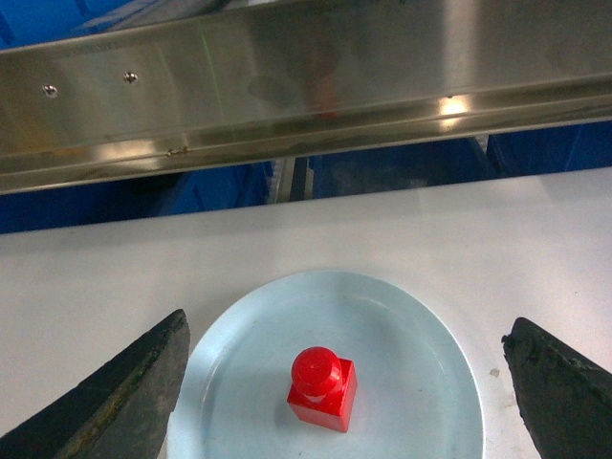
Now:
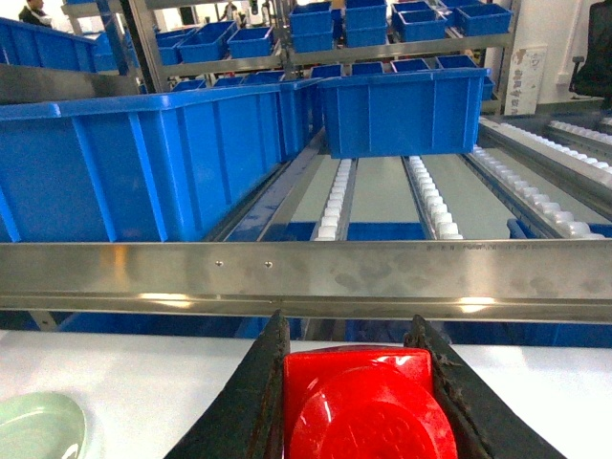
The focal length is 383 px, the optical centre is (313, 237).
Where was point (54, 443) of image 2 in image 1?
out of view
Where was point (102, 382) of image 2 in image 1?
out of view
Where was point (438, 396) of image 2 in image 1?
on the gripper
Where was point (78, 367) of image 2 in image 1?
out of view
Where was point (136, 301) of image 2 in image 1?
out of view
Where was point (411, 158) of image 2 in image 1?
out of view
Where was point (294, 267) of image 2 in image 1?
[175, 76]
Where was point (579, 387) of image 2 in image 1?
out of view
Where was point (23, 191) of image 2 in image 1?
out of view
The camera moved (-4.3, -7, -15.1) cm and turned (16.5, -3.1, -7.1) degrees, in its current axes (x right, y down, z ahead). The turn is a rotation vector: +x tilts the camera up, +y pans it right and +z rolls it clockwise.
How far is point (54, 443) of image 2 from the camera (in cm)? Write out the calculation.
Same point in image 1: out of view, so can't triangulate
Estimated depth ≈ 42.6 cm
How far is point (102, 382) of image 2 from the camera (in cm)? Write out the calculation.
Same point in image 1: out of view, so can't triangulate
Estimated depth ≈ 49.6 cm
